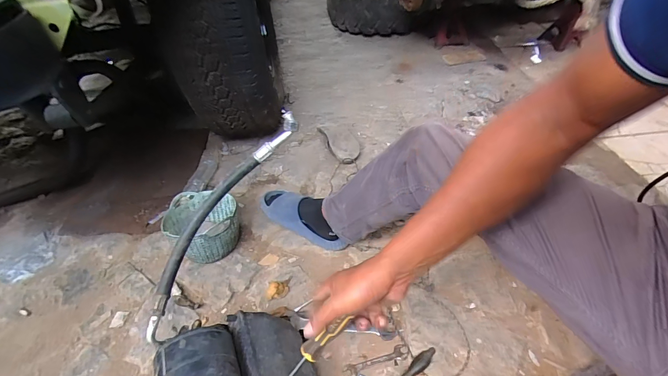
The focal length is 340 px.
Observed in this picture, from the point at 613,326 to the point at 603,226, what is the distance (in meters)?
0.12

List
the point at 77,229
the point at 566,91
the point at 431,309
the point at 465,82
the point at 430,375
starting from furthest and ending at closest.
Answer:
the point at 465,82
the point at 77,229
the point at 431,309
the point at 430,375
the point at 566,91

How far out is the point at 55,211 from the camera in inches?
42.47

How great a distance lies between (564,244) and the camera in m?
0.42

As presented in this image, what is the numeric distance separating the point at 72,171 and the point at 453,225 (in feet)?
4.48

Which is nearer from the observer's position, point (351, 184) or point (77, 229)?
point (351, 184)

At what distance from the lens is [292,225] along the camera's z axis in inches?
37.47

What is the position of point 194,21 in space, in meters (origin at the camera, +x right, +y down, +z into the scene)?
(-0.322, -0.386, 0.777)

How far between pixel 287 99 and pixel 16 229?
104.7cm

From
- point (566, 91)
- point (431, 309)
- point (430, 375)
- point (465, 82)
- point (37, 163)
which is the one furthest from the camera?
point (465, 82)

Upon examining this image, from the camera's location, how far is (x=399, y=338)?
0.76 metres

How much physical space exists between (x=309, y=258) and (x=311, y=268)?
0.03 m

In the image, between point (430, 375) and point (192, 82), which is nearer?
point (430, 375)

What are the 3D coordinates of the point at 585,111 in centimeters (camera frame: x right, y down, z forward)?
(23.7, -7.3, 31.7)

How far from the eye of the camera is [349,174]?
3.797 feet

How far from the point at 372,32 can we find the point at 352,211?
4.927ft

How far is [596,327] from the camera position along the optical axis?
38.0cm

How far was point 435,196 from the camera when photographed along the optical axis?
0.39 m

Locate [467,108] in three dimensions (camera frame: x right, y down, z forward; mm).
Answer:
(547, -329, 1379)

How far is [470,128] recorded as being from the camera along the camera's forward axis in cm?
131.2

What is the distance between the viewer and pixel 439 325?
2.421ft

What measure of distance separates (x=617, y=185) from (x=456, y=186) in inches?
37.20

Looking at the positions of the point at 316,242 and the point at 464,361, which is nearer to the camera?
the point at 464,361
